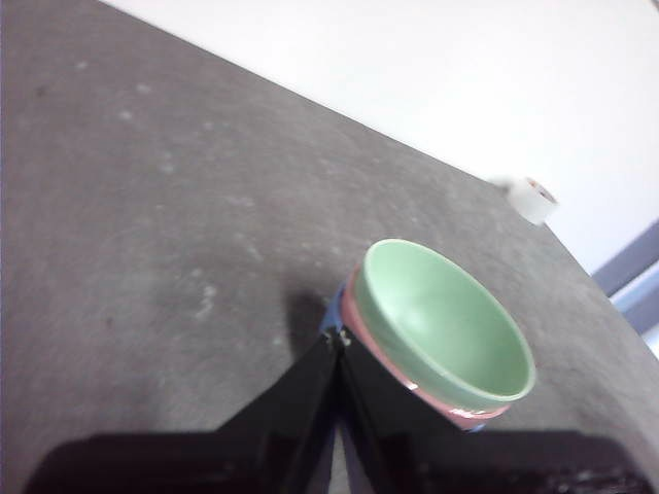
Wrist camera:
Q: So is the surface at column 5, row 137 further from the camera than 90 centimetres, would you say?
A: nope
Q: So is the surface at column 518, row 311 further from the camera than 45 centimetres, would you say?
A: yep
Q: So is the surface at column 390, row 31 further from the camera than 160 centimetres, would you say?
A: nope
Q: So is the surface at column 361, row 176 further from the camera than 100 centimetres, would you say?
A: nope
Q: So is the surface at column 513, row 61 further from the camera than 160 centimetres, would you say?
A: nope
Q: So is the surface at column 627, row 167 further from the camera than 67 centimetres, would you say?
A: yep
